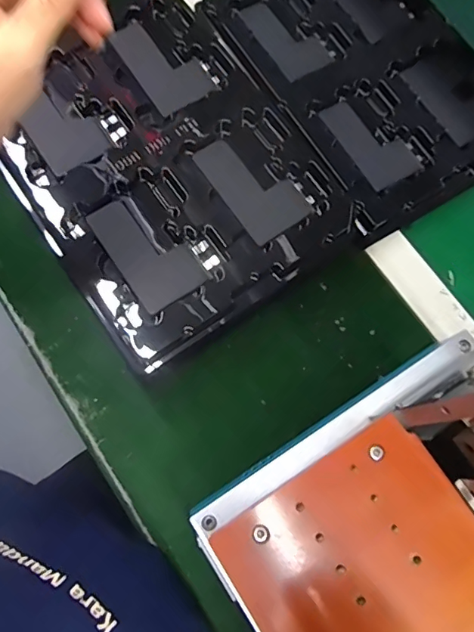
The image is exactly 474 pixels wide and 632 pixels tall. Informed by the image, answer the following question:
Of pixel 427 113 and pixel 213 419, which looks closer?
pixel 213 419

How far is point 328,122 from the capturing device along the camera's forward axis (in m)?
0.457

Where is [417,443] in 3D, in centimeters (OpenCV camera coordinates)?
(10.9, 7.7, 29.8)

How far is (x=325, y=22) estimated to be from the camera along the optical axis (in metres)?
0.487

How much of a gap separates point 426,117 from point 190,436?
36.4cm

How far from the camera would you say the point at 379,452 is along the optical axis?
0.971 ft

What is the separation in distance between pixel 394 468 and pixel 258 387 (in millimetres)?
145

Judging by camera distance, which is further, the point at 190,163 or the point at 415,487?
the point at 190,163

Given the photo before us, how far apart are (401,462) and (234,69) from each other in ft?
1.104

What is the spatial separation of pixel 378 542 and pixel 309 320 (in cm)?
19.7

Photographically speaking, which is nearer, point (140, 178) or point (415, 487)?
point (415, 487)

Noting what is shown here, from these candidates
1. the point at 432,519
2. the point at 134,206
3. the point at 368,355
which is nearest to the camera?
the point at 432,519

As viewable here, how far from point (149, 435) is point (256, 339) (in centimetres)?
12.2

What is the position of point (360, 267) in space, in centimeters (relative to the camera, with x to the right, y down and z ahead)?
(11.1, -4.3, 44.6)

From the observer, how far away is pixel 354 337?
432mm

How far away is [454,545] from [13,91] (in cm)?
34.0

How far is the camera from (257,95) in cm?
41.0

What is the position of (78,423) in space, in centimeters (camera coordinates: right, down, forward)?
(-13.3, 9.0, 39.5)

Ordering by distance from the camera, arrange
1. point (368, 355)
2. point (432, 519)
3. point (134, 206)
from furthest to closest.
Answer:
1. point (368, 355)
2. point (134, 206)
3. point (432, 519)

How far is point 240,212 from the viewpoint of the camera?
383 millimetres

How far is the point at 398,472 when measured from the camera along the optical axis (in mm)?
293

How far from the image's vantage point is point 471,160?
45.5cm

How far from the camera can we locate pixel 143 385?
404 millimetres
